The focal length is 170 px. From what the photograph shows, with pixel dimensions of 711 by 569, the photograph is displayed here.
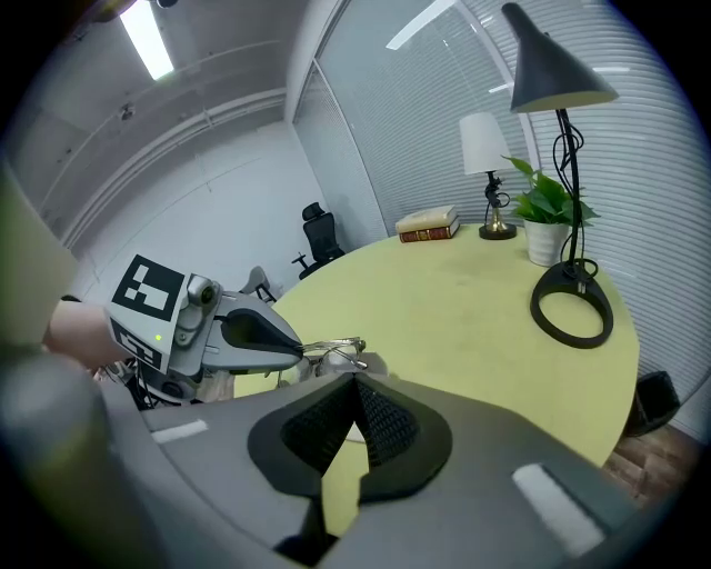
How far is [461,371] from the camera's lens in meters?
0.175

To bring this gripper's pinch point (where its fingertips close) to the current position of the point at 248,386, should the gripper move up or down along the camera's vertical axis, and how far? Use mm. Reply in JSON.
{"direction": "down", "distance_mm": 148}

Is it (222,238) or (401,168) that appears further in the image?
(222,238)

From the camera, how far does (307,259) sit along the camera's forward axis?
234.2cm

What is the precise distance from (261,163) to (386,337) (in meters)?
2.649

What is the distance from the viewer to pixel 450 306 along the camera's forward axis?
0.926 ft

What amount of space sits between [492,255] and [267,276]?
2.456 metres

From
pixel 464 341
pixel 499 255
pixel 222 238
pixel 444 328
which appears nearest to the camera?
pixel 464 341

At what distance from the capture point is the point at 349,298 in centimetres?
45.0

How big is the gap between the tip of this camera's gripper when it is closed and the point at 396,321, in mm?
212

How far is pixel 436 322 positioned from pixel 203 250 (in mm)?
2737

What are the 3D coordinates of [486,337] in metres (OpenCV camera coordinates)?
(0.184, 0.072, 0.199)

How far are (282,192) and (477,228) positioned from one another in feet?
7.528

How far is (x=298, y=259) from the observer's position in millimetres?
2118

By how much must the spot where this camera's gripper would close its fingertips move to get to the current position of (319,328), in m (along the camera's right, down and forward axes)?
(-0.079, 0.043, 0.268)

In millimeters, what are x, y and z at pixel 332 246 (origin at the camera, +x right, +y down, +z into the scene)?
(-312, -522, 2114)

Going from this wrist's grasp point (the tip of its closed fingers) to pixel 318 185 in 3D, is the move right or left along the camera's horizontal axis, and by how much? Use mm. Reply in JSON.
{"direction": "left", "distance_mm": 526}

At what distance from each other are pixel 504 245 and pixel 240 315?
24.43 inches

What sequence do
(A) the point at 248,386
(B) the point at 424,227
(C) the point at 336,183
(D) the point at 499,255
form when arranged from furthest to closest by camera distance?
(C) the point at 336,183
(B) the point at 424,227
(D) the point at 499,255
(A) the point at 248,386

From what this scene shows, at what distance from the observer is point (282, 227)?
211.8 centimetres

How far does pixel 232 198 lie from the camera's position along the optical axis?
5.808 feet

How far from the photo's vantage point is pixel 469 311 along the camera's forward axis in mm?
252

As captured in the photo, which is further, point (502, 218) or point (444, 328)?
point (502, 218)

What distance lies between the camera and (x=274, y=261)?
2.203 metres

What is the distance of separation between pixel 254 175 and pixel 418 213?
2293mm

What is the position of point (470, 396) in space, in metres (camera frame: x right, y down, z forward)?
(0.126, 0.122, 0.145)

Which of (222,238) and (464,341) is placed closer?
(464,341)
